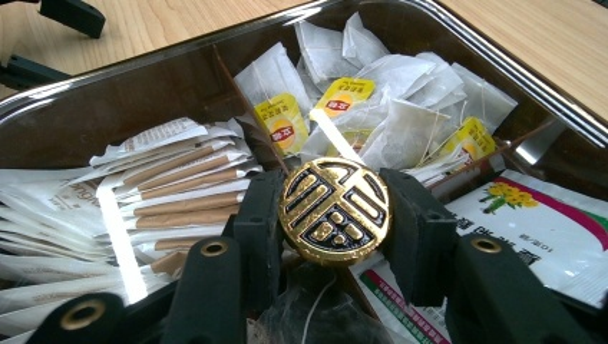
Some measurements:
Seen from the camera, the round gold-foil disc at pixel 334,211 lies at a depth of 8.6 cm.
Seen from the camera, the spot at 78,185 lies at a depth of 15.1 cm.
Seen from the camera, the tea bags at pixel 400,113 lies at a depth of 14.6 cm.
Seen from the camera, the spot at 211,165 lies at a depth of 14.8 cm.
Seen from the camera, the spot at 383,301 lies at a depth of 12.6 cm.
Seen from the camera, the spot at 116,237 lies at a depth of 12.2 cm.
